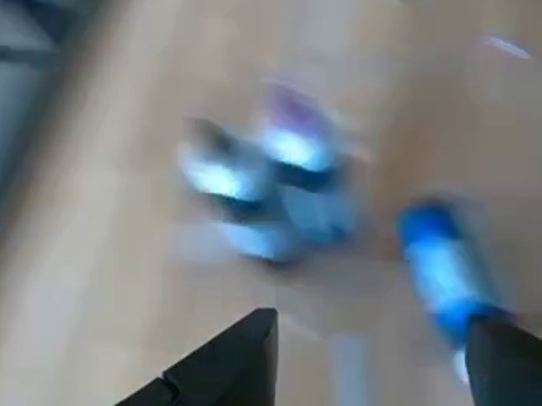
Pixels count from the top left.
(1) please estimate depth for pixel (20, 314)
Use a full sentence.
Solution: The camera sees pixel (20, 314) at a depth of 35.8 cm.
(2) please estimate depth for pixel (188, 76)
Use a full sentence.
Solution: The camera sees pixel (188, 76) at a depth of 43.5 cm.
(3) please estimate depth for pixel (484, 299)
Use a full sentence.
Solution: The camera sees pixel (484, 299) at a depth of 25.4 cm.
(4) please estimate depth for pixel (341, 400)
Use a full sentence.
Solution: The camera sees pixel (341, 400) at a depth of 28.0 cm.
(5) please estimate depth for pixel (361, 138)
Use a full sentence.
Solution: The camera sees pixel (361, 138) at a depth of 36.4 cm.
(6) please estimate depth for pixel (400, 180)
Use a full sentence.
Solution: The camera sees pixel (400, 180) at a depth of 34.0 cm.
(7) What is the depth value of pixel (175, 24)? Use a full sentence.
Solution: Along the camera's viewing axis, pixel (175, 24) is 47.0 cm out.
